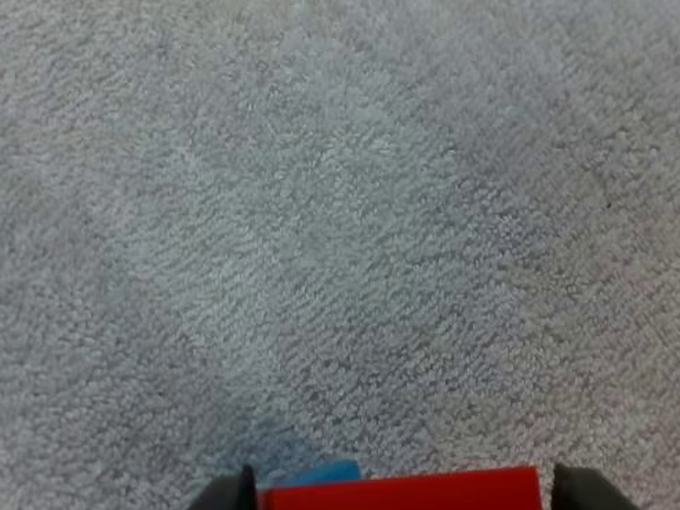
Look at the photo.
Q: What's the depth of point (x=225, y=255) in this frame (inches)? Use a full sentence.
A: Relative to the camera, point (x=225, y=255) sits at a depth of 8.4 in.
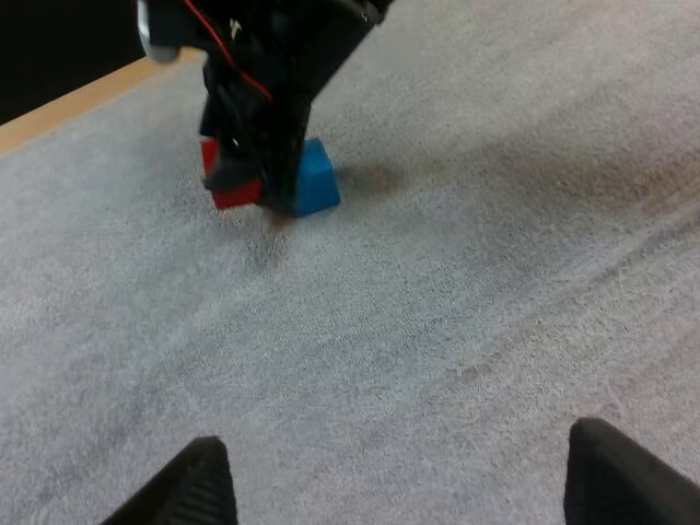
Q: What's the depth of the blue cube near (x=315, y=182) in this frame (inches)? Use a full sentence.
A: Relative to the camera, the blue cube near (x=315, y=182) sits at a depth of 20.1 in.
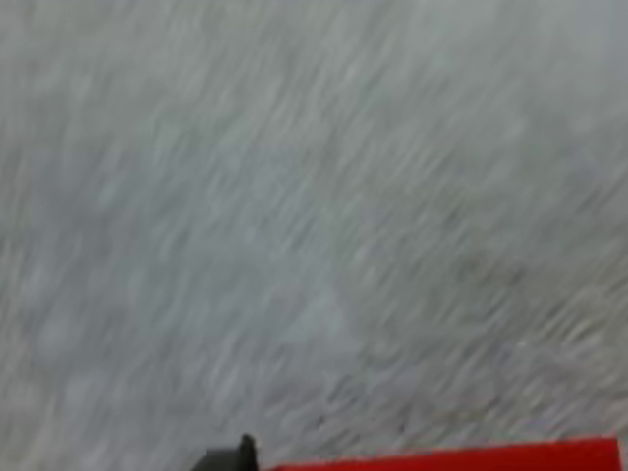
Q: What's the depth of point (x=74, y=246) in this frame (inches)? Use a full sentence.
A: Relative to the camera, point (x=74, y=246) sits at a depth of 7.4 in.
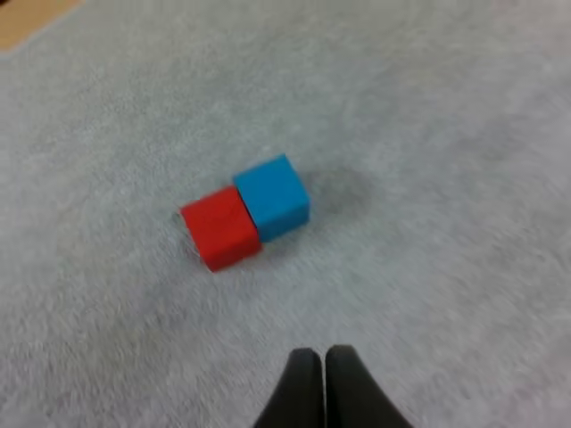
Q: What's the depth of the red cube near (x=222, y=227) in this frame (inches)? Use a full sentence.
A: Relative to the camera, the red cube near (x=222, y=227) sits at a depth of 13.8 in.
